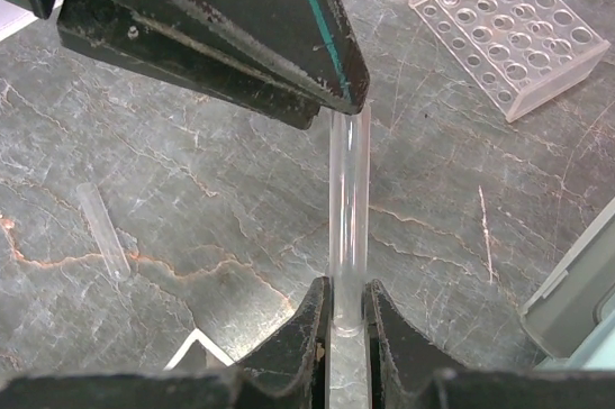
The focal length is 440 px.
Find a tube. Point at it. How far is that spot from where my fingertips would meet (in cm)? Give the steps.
Where the fingertips would meet: at (348, 290), depth ≈ 14.9 cm
Tube: at (350, 129), depth ≈ 14.3 cm
Forward = object depth - fingertip depth = 14.3 - 14.9 = -0.6 cm
Right of the fingertips ≈ 0.1 cm
Down from the fingertips ≈ -5.3 cm
Straight-line distance = sqrt(forward^2 + right^2 + down^2) = sqrt((-0.6)^2 + 0.1^2 + (-5.3)^2) = 5.3 cm
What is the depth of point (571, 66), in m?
0.294
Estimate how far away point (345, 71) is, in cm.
12.1
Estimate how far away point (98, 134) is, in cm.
32.7
